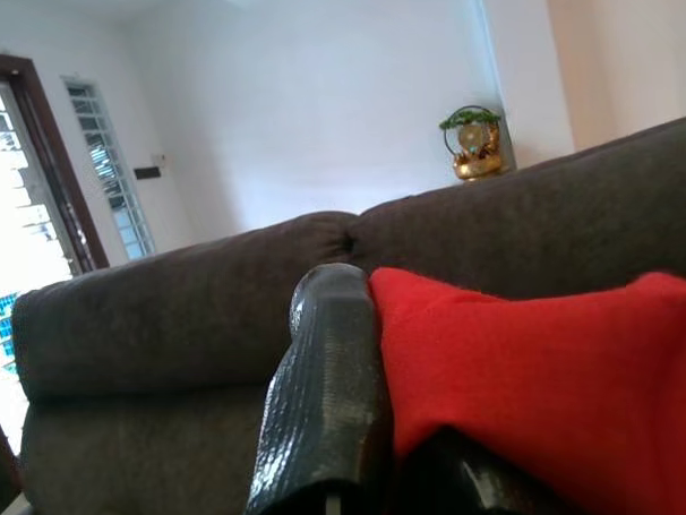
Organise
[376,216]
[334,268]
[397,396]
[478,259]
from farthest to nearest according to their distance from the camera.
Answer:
[376,216], [478,259], [334,268], [397,396]

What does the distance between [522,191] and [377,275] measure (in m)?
0.499

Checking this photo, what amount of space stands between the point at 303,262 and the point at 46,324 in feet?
1.752

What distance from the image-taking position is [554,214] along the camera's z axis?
509mm

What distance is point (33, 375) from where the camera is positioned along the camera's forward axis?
0.840 metres

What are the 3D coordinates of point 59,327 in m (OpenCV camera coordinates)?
(-0.505, 0.125, 0.806)

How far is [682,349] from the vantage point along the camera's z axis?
7.8cm

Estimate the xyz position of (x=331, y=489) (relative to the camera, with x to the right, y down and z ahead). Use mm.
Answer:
(-2, 30, 60)

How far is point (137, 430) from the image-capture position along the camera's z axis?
0.735m

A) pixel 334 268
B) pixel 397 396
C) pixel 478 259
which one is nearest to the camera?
pixel 397 396

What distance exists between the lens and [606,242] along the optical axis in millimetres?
487

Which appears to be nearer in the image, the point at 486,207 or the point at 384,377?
the point at 384,377

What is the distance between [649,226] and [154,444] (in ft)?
2.406

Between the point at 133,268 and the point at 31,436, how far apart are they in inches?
15.35

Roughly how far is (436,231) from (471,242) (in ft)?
0.152

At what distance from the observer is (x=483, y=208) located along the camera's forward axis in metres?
0.549

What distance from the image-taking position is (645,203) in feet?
1.559

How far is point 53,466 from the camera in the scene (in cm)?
80.2

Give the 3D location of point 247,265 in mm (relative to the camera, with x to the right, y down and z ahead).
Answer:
(-137, 11, 653)

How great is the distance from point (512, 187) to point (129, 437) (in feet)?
2.273

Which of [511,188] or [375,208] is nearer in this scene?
[511,188]

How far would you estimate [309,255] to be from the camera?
24.72 inches

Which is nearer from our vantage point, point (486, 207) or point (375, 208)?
point (486, 207)
